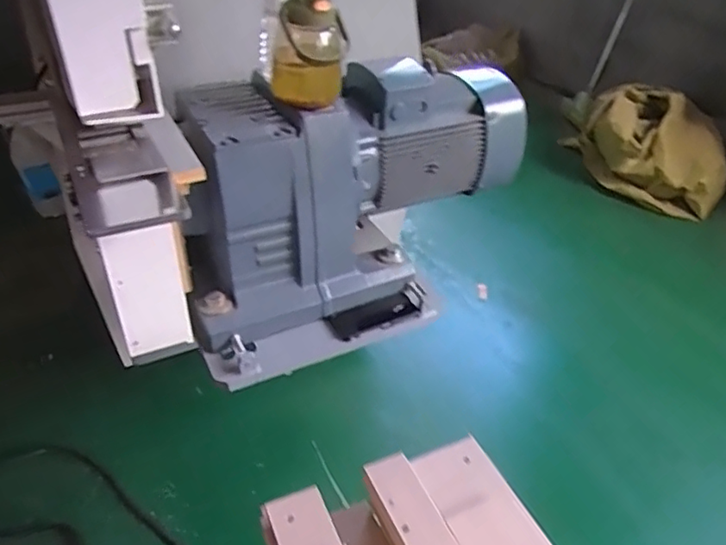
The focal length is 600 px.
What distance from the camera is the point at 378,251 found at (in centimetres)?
124.1

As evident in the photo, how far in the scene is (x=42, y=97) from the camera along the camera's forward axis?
1440 mm

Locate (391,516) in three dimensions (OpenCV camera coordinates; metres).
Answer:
(0.030, 0.252, 0.623)

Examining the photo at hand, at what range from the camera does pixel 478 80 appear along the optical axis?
1.32m

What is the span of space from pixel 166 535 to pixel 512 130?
4.018 feet

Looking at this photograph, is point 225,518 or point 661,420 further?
point 661,420

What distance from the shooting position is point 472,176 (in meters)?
1.27

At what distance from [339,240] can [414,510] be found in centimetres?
64.1

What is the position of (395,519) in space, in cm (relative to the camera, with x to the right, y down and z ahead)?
(3.3, 25.5, 62.3)

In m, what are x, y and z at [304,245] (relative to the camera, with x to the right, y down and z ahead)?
(-0.107, -0.050, 1.104)

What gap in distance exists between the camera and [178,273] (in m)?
0.94

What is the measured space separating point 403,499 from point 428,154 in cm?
74.3

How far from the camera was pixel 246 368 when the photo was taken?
103.5cm

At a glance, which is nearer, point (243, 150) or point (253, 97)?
point (243, 150)

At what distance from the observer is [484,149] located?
1245 mm

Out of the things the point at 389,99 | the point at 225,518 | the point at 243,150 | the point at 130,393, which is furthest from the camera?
the point at 130,393

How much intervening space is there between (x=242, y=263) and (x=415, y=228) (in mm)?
1378

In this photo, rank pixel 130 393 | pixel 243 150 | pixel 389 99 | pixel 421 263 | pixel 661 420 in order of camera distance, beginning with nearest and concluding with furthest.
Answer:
1. pixel 243 150
2. pixel 389 99
3. pixel 130 393
4. pixel 661 420
5. pixel 421 263

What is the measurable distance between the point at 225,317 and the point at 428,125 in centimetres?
54.9

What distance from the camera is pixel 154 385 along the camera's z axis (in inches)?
68.04

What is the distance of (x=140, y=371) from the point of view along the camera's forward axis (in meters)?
1.72

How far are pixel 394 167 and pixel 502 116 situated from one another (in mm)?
261

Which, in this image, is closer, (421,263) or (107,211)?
(107,211)
